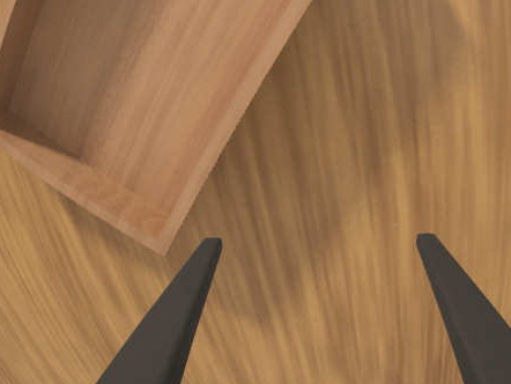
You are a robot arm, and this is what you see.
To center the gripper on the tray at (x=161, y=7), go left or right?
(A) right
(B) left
(B)
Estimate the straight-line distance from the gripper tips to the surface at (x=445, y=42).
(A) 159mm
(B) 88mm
(B)
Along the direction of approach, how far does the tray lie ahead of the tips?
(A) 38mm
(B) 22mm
(A)
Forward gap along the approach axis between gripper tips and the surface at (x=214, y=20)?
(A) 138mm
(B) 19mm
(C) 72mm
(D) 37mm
(D)
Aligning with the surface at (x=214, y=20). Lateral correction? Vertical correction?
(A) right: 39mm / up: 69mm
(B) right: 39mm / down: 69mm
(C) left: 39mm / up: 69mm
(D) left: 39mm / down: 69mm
(C)
